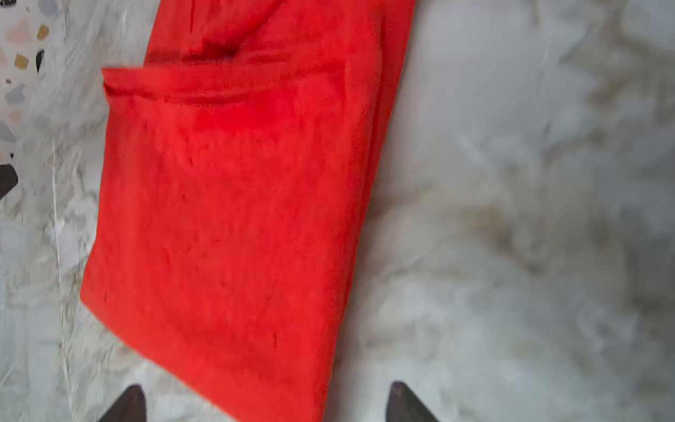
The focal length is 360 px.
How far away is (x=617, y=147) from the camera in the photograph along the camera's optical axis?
0.486 feet

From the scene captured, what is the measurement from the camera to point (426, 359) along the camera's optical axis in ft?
0.537

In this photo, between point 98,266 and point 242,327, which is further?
point 98,266

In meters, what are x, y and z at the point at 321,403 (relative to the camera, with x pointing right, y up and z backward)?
(-0.009, -0.079, -0.164)

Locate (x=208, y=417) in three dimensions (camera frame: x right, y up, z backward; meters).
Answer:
(-0.079, -0.118, -0.212)

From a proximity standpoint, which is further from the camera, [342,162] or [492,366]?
[342,162]

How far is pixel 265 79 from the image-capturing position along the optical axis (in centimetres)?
20.7

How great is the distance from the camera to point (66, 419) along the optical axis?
0.286 metres

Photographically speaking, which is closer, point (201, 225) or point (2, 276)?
point (201, 225)

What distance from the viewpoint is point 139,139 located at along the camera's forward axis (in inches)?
9.94

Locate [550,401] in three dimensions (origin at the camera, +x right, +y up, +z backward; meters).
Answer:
(0.070, -0.061, -0.144)

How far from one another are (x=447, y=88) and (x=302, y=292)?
11.3cm

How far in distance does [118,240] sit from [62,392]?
0.168 meters

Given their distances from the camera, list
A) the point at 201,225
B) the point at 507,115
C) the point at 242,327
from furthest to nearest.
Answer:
1. the point at 201,225
2. the point at 242,327
3. the point at 507,115

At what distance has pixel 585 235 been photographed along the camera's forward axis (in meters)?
0.148

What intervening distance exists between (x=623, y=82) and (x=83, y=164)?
0.430m

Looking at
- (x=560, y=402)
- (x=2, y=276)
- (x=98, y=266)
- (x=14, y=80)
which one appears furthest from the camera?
(x=14, y=80)

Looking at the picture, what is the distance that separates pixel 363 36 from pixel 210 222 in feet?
0.433

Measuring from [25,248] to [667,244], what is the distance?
1.845 feet

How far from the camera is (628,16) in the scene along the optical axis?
153mm

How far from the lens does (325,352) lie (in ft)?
0.540

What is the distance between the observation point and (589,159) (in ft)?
0.496
